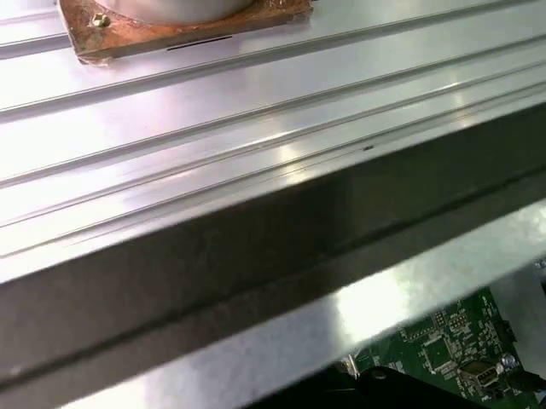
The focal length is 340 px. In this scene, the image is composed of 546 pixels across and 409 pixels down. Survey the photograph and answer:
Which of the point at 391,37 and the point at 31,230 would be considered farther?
the point at 391,37

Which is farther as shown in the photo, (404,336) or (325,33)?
(325,33)

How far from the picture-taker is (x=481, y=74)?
0.263 metres

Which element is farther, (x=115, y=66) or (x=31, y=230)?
(x=115, y=66)

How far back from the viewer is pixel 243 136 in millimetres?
216

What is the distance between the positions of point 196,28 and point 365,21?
12.5cm

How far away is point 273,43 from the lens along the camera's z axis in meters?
0.232

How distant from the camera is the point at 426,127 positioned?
9.60 inches

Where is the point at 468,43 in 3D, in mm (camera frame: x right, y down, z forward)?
(156, -131, 265)

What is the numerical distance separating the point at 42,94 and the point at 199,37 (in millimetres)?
100

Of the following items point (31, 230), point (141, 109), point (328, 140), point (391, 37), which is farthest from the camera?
point (391, 37)

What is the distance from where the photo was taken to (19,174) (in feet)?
0.607

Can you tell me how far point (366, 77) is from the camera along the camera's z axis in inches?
9.49

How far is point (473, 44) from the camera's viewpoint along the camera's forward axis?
266 millimetres

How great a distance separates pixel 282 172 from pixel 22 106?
0.156 m

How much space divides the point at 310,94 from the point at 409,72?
3.26 inches

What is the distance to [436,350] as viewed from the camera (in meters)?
0.195

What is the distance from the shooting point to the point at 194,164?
207 millimetres

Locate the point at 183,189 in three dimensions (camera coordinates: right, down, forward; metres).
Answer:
(-0.052, -0.011, 0.203)

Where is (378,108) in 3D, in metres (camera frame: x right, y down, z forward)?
(0.076, -0.071, 0.239)

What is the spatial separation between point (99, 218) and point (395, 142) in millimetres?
197

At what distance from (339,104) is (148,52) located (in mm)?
130

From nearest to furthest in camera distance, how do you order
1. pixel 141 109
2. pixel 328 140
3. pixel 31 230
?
pixel 31 230 < pixel 141 109 < pixel 328 140
